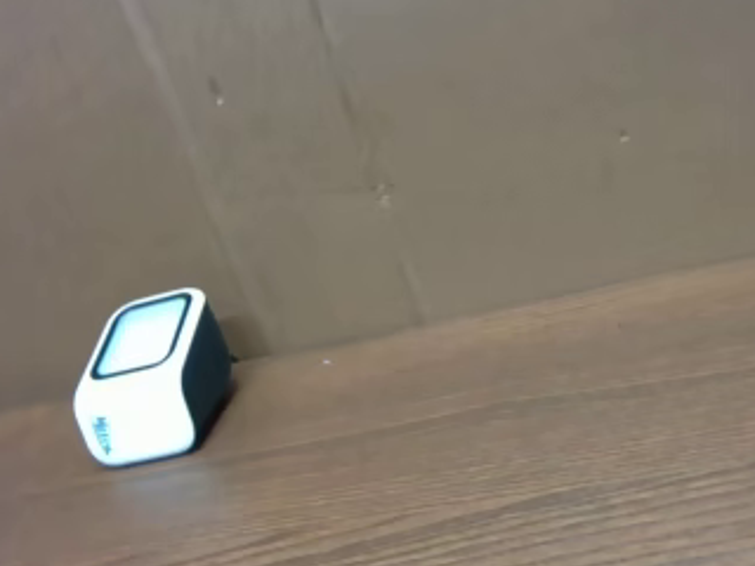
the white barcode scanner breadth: 0.12 m
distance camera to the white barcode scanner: 0.55 m
